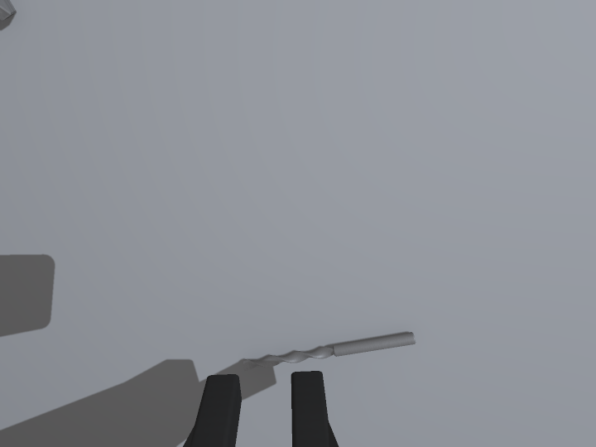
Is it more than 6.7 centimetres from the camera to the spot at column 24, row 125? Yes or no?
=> yes
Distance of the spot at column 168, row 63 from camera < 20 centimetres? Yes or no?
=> yes
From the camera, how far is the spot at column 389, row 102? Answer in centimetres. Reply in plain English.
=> The spot at column 389, row 102 is at a depth of 9.8 centimetres.
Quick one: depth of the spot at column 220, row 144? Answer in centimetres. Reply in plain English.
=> The camera sees the spot at column 220, row 144 at a depth of 10.7 centimetres.
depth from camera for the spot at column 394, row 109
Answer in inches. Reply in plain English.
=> The spot at column 394, row 109 sits 3.9 inches from the camera.
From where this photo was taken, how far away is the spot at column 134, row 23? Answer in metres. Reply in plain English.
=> The distance between the lens and the spot at column 134, row 23 is 0.098 metres.
